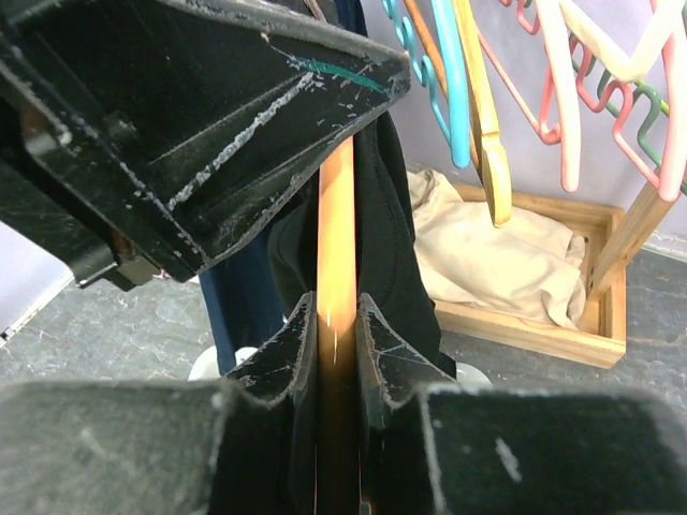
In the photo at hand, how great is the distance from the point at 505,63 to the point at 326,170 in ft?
1.68

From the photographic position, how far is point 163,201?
0.10 m

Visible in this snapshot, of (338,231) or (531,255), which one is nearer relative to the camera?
(338,231)

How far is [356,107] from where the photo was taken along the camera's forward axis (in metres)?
0.12

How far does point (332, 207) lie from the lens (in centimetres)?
13.2

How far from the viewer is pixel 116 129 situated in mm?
86

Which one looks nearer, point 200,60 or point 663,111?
point 200,60

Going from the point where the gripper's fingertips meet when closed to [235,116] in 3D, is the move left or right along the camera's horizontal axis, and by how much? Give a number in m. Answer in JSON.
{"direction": "left", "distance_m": 0.024}

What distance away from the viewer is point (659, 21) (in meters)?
0.20

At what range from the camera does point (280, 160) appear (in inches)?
4.47

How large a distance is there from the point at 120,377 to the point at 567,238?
68.8 centimetres

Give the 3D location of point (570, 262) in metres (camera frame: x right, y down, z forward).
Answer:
(0.320, 0.005, 0.587)

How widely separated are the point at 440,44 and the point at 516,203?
47.2 centimetres

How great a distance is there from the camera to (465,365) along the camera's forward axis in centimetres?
45.9

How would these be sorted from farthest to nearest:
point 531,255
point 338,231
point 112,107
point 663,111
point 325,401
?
point 531,255 > point 663,111 > point 338,231 > point 325,401 > point 112,107

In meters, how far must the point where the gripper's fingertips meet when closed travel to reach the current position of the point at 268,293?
0.19

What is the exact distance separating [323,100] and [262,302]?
0.25 m

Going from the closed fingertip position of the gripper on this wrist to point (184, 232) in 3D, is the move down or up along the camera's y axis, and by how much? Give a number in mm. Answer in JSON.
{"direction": "up", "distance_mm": 24}

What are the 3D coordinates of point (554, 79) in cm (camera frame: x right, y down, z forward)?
(11.7, -9.9, 23.1)

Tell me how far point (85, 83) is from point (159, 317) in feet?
2.15

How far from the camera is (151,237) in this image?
10.0 cm

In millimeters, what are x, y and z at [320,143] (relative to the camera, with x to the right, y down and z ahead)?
(-6, -32, 117)

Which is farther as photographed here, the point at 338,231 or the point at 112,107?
the point at 338,231

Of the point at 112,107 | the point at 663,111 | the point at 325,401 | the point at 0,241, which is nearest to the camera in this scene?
the point at 112,107

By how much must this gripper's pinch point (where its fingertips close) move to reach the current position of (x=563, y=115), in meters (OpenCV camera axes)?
(0.126, -0.098, 0.085)

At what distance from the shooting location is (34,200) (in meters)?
0.09

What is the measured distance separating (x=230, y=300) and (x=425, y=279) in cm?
32.6
